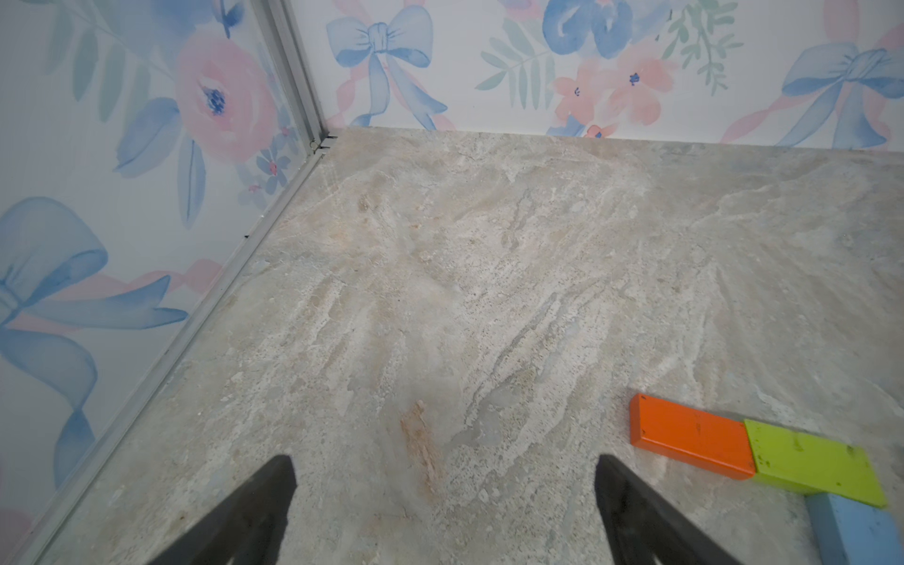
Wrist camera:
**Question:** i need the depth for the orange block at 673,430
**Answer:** 19.4 cm.

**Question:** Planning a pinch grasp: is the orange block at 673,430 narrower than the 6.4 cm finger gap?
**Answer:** yes

